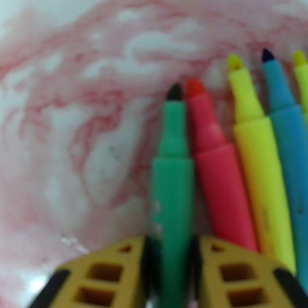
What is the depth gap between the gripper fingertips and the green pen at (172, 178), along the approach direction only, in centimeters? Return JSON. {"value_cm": 0.6}
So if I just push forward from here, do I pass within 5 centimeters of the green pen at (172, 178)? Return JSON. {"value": true}
